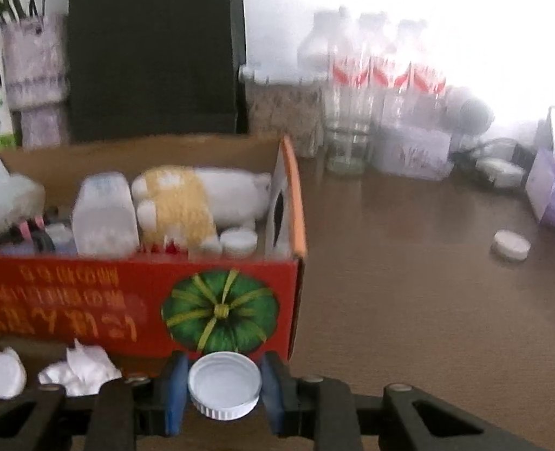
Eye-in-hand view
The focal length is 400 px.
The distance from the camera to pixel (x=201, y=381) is 0.113 metres.
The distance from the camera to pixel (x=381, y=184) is 0.490 metres.
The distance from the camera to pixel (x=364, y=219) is 0.394 metres.
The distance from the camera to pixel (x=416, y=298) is 0.281 metres.
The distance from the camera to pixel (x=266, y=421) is 0.182 metres.
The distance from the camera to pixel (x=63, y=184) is 0.395 metres.
